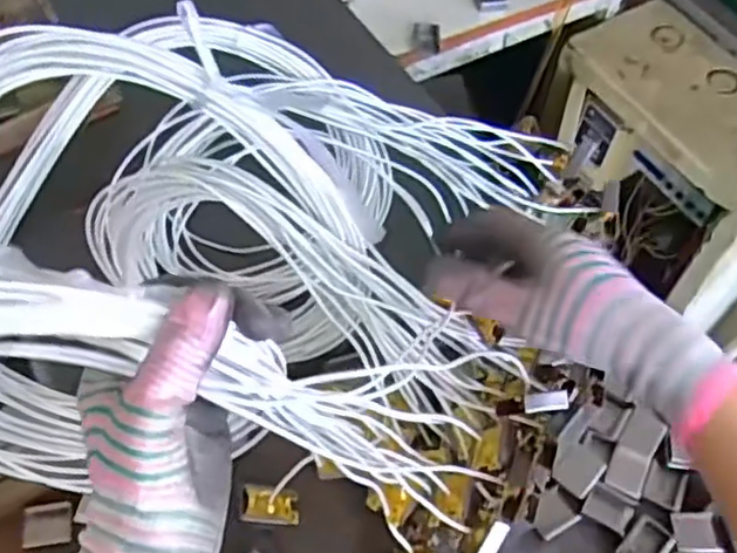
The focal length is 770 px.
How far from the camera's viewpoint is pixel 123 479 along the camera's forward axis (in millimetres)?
286

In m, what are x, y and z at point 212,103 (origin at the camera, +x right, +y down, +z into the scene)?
(-0.082, -0.091, 0.409)

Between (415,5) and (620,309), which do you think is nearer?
(620,309)

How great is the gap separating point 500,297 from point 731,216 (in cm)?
51.8

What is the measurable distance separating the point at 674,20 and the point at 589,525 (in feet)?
2.240

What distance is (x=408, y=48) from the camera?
81.0cm

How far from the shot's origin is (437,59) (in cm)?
83.2

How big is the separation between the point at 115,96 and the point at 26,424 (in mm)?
395

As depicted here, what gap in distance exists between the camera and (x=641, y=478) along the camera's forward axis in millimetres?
528

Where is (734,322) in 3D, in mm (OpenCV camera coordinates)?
(496, 63, 1038)

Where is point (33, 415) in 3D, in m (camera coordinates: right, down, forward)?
(-0.184, 0.076, 0.422)

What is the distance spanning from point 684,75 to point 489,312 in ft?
2.093

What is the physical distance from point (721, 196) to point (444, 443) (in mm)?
494

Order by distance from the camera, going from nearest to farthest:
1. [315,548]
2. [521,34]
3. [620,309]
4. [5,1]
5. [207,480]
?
[207,480] < [620,309] < [315,548] < [5,1] < [521,34]

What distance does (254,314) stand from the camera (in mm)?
335

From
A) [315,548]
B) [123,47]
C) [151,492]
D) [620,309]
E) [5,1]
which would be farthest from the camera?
[5,1]

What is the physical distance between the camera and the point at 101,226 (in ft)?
1.712

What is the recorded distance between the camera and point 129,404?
0.950ft

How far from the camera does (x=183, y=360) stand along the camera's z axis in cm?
29.2

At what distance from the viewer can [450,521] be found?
43.0 cm

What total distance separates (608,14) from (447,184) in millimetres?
464

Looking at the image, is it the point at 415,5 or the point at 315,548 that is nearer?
the point at 315,548

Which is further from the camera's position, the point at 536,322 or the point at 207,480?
the point at 536,322
